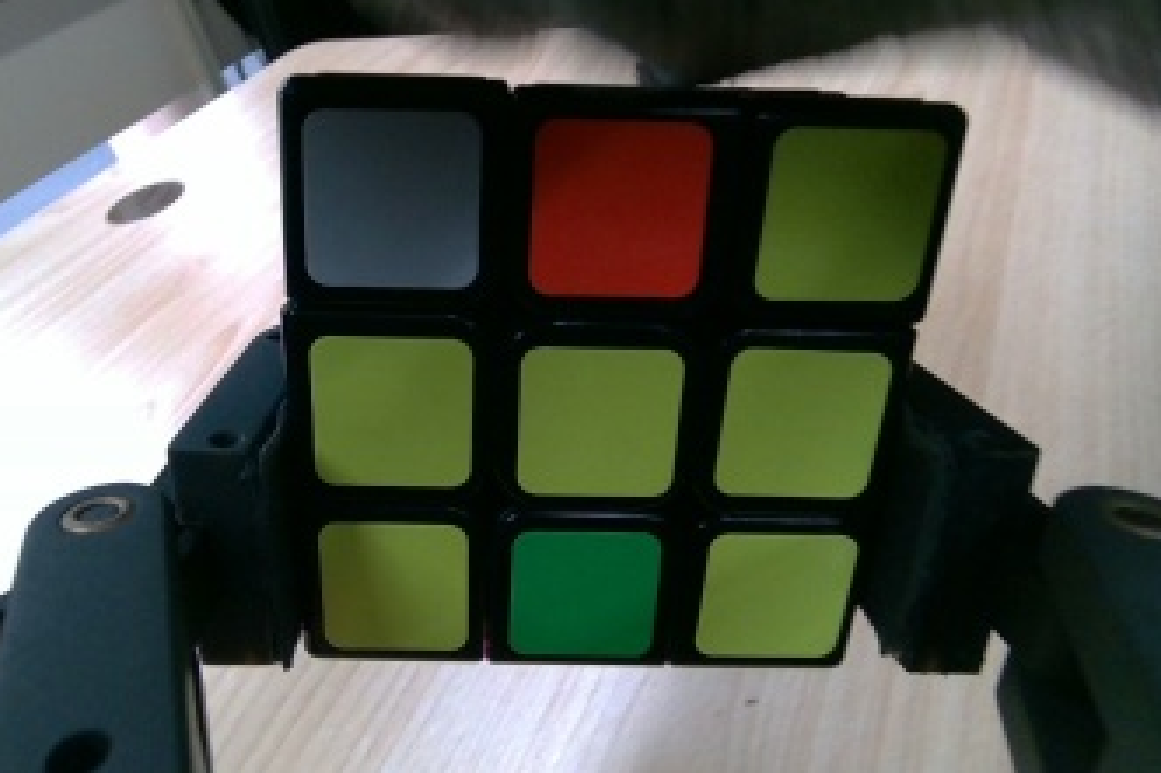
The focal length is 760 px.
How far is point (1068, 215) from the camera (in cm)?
25.9
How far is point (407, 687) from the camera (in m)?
0.182
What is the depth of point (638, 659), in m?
0.085
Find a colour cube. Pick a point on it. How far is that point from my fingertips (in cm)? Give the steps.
Where the fingertips would meet: at (549, 369), depth ~ 11.2 cm
Colour cube: at (617, 393), depth ~ 7.6 cm
Forward = object depth - fingertip depth = 7.6 - 11.2 = -3.6 cm
Right of the fingertips ~ 0.4 cm
Down from the fingertips ~ 0.2 cm
Total distance = sqrt(forward**2 + right**2 + down**2) = sqrt((-3.6)**2 + 0.4**2 + 0.2**2) = 3.6 cm
